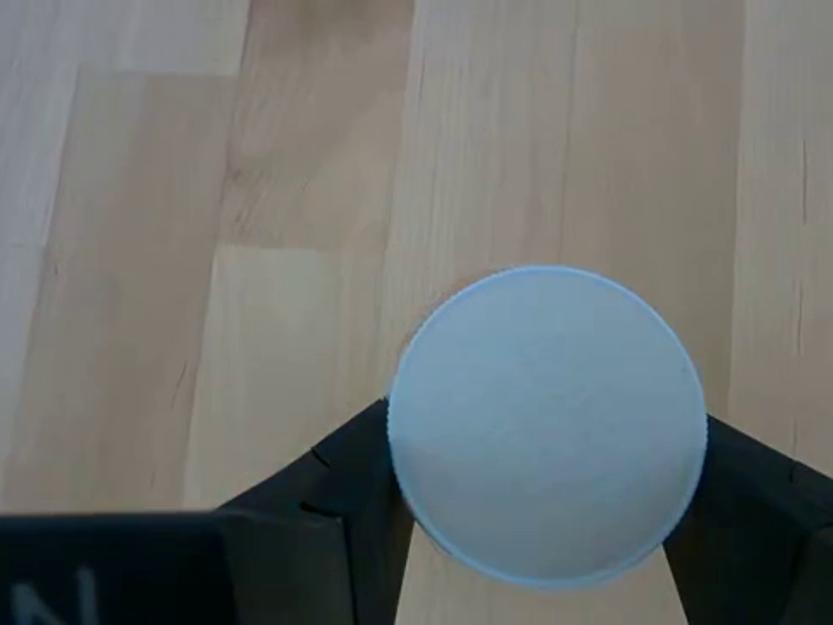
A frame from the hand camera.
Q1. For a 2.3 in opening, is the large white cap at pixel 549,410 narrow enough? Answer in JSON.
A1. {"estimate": true}

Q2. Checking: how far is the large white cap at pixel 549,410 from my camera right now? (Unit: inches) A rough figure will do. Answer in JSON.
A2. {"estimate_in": 3}

